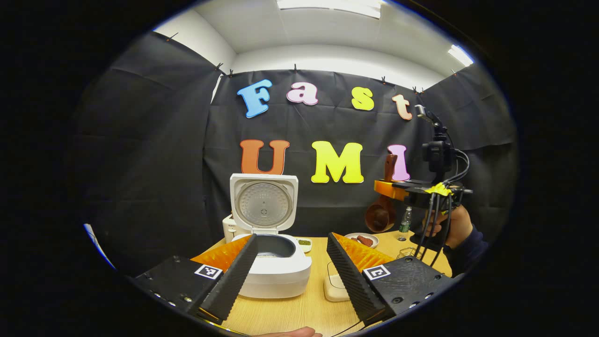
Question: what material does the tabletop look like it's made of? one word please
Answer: wood

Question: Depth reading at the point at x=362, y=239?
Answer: The depth is 68.9 cm.

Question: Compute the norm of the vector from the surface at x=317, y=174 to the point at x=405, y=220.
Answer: Approximately 62.3 cm.

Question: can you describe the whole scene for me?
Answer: two dark gripper fingers with orange parts and black-and-white markers reach in from the bottom, toward a white appliance with its lid open. black cloth hangs around the table, with big colorful letters spelling "fast umi" on it. on the right, someone's hand is holding another device with cables and orange parts.

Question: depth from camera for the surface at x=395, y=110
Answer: 92.9 cm, roughly.

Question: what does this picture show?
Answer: a fisheye view from a gripper facing an open white rice cooker on a table, with colorful letters on a black backdrop behind it.

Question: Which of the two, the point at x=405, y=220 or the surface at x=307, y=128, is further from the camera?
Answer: I'd go with the surface at x=307, y=128.

